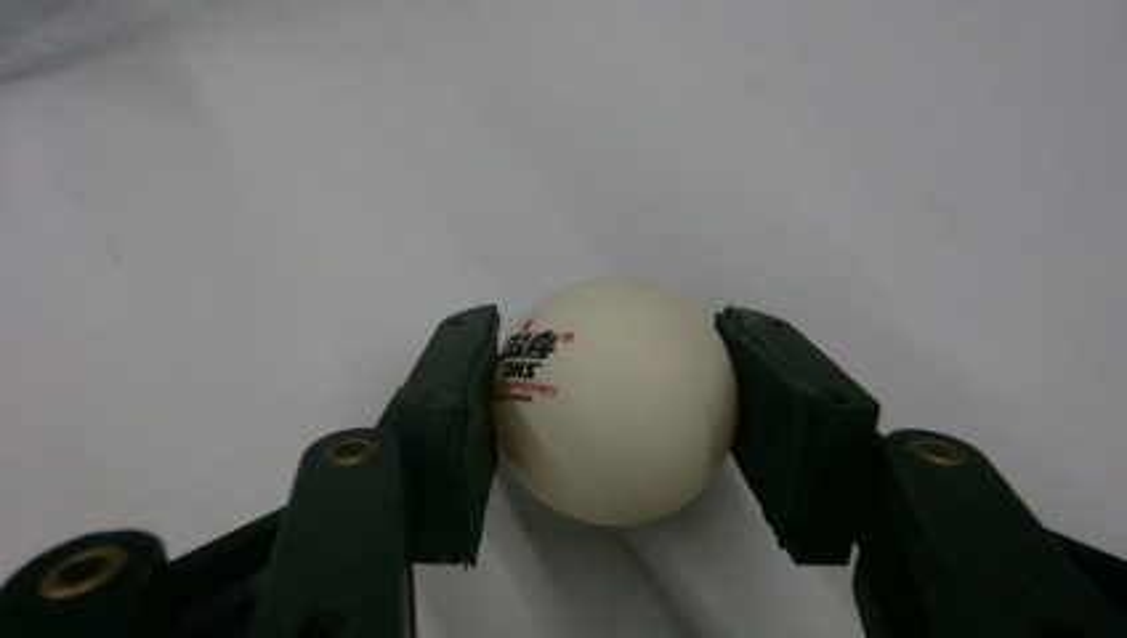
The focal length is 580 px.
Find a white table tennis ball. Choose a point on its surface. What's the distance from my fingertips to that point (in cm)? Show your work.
Where the fingertips would meet: at (608, 352), depth ≈ 11.2 cm
White table tennis ball: at (615, 402), depth ≈ 6.6 cm
Ahead = object depth − fingertip depth = 6.6 − 11.2 = -4.6 cm
Right of the fingertips ≈ -0.3 cm
Down from the fingertips ≈ 0.3 cm
Distance = √(ahead² + right² + down²) = √((-4.6)² + (-0.3)² + 0.3²) = 4.6 cm
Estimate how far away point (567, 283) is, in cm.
12.6
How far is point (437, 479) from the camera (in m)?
0.069
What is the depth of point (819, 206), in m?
0.136
